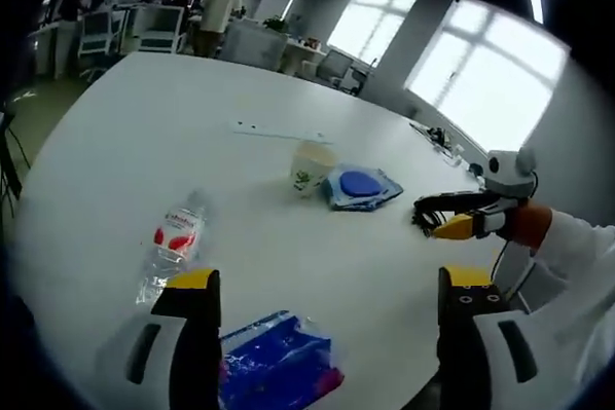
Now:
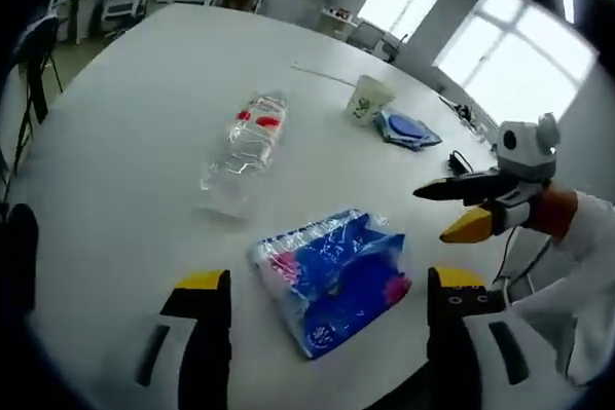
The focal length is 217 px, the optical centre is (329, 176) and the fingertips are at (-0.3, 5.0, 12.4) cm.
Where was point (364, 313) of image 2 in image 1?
[295, 403]
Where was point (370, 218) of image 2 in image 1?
[299, 320]
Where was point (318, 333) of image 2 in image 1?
out of view
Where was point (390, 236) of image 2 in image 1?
[315, 342]
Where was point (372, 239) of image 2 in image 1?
[299, 344]
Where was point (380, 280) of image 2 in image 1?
[309, 375]
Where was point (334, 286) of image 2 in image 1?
[261, 385]
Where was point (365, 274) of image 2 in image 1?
[293, 373]
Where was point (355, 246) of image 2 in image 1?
[284, 347]
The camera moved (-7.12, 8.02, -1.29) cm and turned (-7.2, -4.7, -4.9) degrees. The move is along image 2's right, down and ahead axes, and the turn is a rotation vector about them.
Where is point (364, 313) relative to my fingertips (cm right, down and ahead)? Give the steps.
Match in image 1: (295, 403)
Lens distortion: too large to triangulate
Estimated depth: about 15.9 cm
Right of the camera: about 3.0 cm
Down from the camera: about 11.9 cm
Offset = (right, down, depth) - fingertips = (3.0, 11.9, 15.9) - (-0.3, 5.0, 12.4) = (3.3, 6.9, 3.5) cm
Between the fingers? no
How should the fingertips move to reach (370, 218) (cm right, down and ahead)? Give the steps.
Match in image 1: (299, 320)
Lens distortion: too large to triangulate
Estimated depth: about 23.4 cm
Right of the camera: about 4.6 cm
Down from the camera: about 4.6 cm
Offset = (right, down, depth) - fingertips = (4.6, 4.6, 23.4) - (-0.3, 5.0, 12.4) = (4.9, -0.4, 11.0) cm
Between the fingers? no
